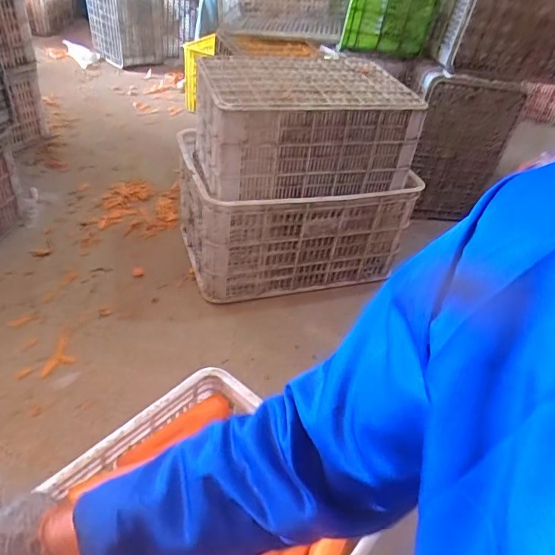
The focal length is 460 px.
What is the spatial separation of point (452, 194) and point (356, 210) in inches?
25.97

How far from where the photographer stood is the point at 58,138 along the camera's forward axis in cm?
206.9

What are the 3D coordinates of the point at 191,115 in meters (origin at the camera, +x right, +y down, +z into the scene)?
(-0.395, -0.743, 2.105)

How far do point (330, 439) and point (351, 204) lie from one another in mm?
902

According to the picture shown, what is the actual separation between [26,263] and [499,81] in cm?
153.7

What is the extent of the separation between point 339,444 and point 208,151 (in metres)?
0.921

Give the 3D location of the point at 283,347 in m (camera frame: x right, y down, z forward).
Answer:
(0.015, 0.184, 1.203)

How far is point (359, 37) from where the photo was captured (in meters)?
1.433

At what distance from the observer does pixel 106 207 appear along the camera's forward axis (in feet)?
5.236

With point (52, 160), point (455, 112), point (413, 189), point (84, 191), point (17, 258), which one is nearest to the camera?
point (413, 189)

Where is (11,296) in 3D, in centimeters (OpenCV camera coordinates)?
(-72.6, 5.1, 125.4)

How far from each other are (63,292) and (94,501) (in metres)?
0.972

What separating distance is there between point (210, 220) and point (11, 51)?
126.6 centimetres

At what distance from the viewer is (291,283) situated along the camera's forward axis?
1.320 metres

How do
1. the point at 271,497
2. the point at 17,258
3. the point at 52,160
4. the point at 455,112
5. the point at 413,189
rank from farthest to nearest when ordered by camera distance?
the point at 52,160, the point at 455,112, the point at 17,258, the point at 413,189, the point at 271,497

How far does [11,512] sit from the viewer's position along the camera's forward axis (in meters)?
0.442

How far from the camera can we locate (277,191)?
1120mm

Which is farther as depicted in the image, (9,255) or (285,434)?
(9,255)

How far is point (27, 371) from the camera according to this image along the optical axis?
104.6 cm

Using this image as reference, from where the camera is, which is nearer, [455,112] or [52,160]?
[455,112]

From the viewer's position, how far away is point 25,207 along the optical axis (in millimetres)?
1539

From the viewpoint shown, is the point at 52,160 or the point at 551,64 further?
the point at 52,160

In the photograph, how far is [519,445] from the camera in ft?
0.657
